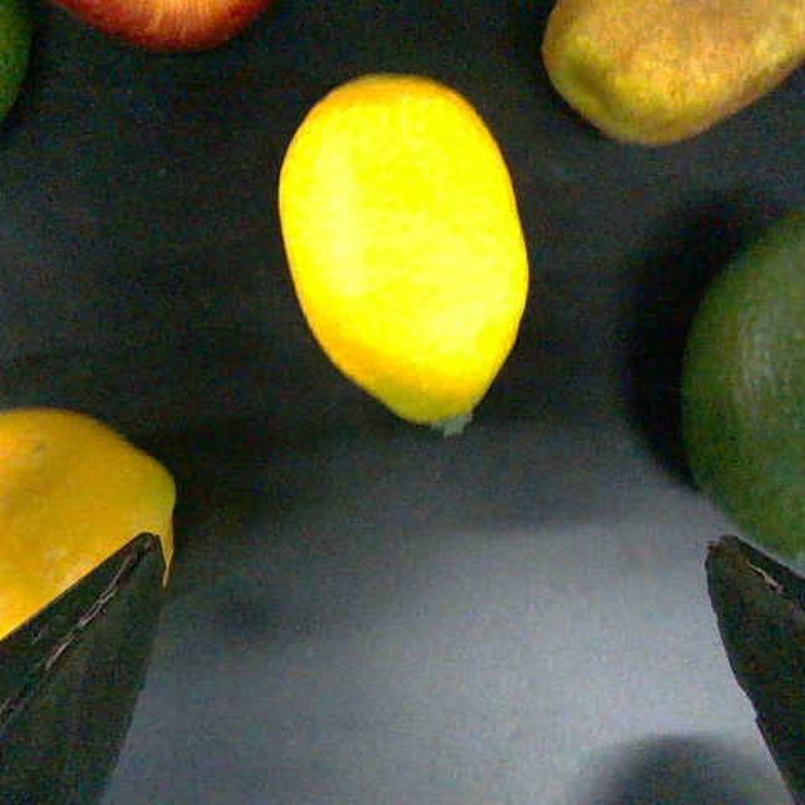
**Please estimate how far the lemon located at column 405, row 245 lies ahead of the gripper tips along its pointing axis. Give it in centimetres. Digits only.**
5.5

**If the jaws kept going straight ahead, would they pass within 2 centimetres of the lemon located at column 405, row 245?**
No.

